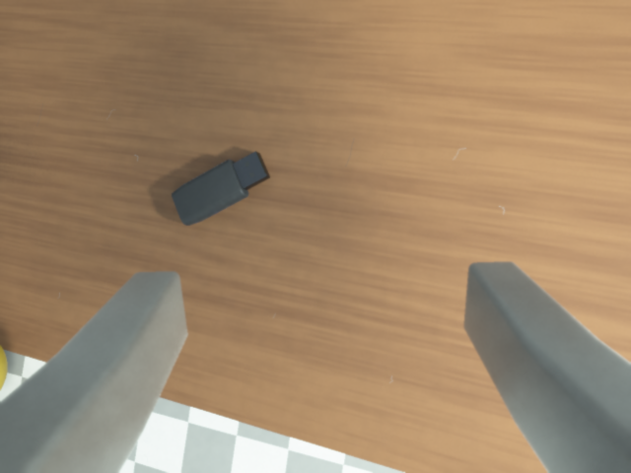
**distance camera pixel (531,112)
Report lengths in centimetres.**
18.3 centimetres.

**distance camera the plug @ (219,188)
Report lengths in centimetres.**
20.8 centimetres.

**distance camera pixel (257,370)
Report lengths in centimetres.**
20.6 centimetres.

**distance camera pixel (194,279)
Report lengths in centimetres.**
21.8 centimetres.

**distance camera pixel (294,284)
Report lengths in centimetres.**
20.4 centimetres.

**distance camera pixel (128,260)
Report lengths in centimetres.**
22.8 centimetres.

